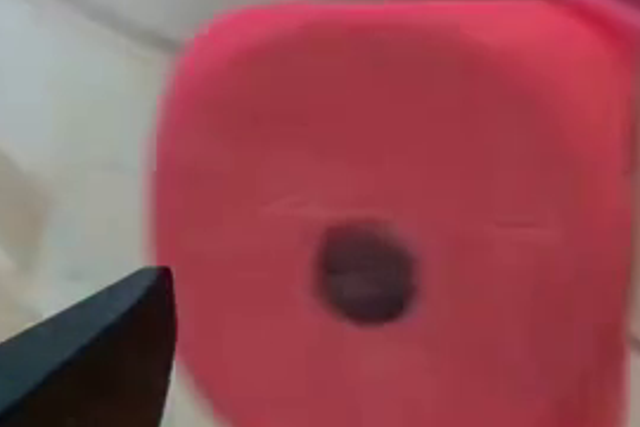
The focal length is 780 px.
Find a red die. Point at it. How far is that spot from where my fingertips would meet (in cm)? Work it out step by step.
Where the fingertips would meet: at (456, 311), depth: about 10.9 cm
Red die: at (389, 238), depth: about 11.8 cm
Ahead = object depth - fingertip depth = 11.8 - 10.9 = 0.9 cm
Right of the fingertips: about -0.9 cm
Down from the fingertips: about -1.0 cm
Distance = sqrt(ahead^2 + right^2 + down^2) = sqrt(0.9^2 + (-0.9)^2 + (-1.0)^2) = 1.6 cm
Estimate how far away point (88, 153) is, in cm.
23.3
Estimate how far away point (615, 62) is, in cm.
11.5
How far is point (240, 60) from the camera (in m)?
0.123
